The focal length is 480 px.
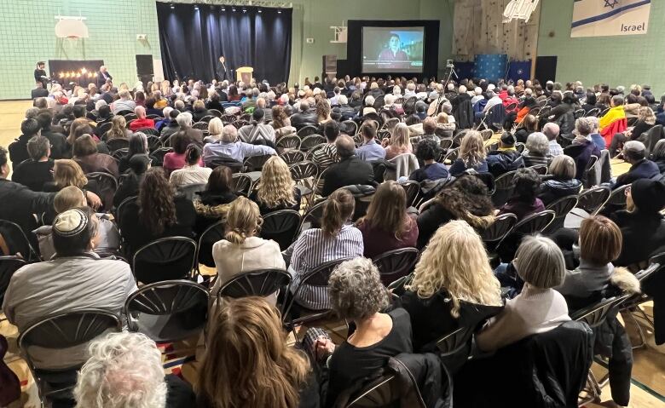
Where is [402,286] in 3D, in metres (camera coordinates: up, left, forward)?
(-0.55, -0.47, 3.22)

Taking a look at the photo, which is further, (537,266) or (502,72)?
(502,72)

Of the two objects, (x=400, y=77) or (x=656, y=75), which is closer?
(x=656, y=75)

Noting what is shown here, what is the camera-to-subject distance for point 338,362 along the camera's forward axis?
6.81ft

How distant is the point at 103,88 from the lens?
13859mm

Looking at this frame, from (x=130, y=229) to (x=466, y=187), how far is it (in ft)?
8.96

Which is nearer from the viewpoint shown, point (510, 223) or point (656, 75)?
point (510, 223)

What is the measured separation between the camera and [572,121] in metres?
9.71

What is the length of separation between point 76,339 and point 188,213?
5.31 feet

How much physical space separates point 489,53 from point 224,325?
70.7 ft

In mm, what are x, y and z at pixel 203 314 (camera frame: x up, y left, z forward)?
(-729, 849, 3180)

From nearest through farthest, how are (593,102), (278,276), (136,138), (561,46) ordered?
(278,276), (136,138), (593,102), (561,46)

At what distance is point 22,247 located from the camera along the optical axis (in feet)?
13.1

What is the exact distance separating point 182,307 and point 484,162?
393 cm

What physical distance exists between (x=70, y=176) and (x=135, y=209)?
1.20 metres

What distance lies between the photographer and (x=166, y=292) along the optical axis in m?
2.86

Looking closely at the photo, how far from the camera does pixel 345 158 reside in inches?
216

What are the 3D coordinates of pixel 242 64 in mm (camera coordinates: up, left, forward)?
(5930, 3815, 20516)

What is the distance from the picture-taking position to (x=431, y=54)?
21.5m

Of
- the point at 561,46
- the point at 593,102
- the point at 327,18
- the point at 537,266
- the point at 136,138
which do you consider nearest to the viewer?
the point at 537,266

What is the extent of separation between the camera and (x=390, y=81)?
18.1m

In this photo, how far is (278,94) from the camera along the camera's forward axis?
14430 mm

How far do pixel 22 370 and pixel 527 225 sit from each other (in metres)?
4.02
